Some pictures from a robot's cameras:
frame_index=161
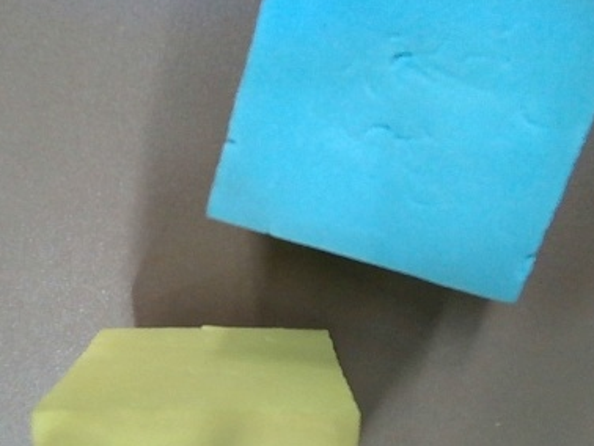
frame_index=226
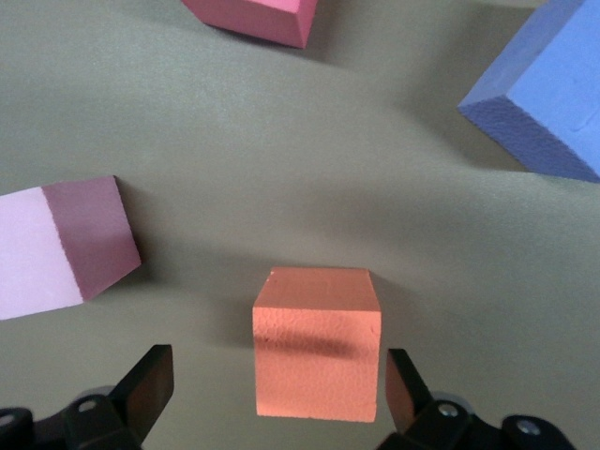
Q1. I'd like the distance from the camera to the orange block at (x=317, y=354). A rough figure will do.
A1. 7 in

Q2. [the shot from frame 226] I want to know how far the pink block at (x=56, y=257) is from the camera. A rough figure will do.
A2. 7 in

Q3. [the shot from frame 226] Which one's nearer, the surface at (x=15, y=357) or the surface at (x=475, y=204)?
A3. The surface at (x=475, y=204)

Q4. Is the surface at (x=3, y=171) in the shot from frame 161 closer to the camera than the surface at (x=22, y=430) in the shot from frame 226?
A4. No

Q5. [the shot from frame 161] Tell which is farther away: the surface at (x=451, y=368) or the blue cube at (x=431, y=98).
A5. The surface at (x=451, y=368)

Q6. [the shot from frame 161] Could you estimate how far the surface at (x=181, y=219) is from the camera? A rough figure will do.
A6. 7 in

